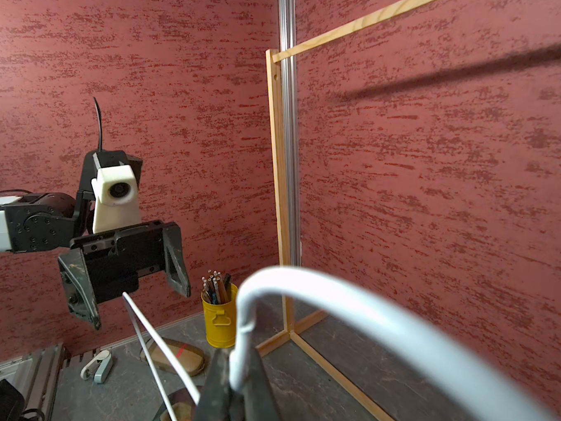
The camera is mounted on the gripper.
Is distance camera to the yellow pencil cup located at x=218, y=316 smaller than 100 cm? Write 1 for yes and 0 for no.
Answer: 1
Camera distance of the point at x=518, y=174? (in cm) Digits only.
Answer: 45.7
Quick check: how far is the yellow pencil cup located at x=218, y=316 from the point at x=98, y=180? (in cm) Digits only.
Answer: 47.3
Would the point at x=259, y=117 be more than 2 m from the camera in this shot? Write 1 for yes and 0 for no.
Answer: 0
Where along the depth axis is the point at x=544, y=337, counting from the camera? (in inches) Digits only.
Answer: 18.7
